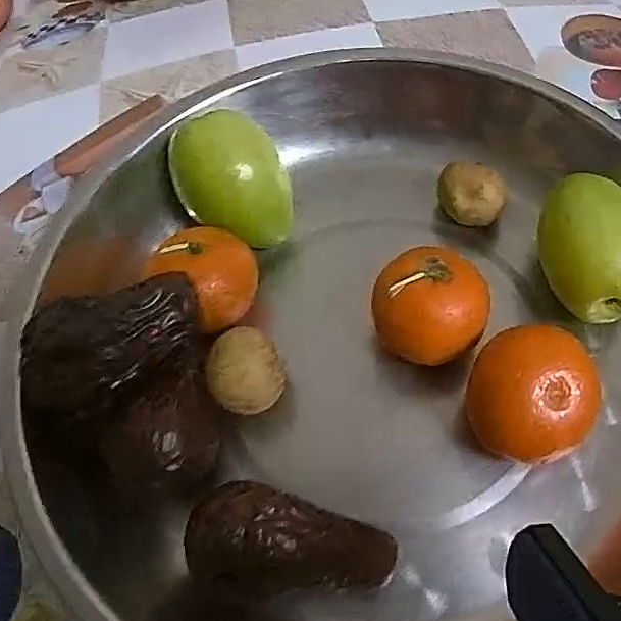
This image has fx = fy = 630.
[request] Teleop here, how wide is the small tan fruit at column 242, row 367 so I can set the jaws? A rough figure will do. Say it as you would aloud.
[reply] twenty-two millimetres
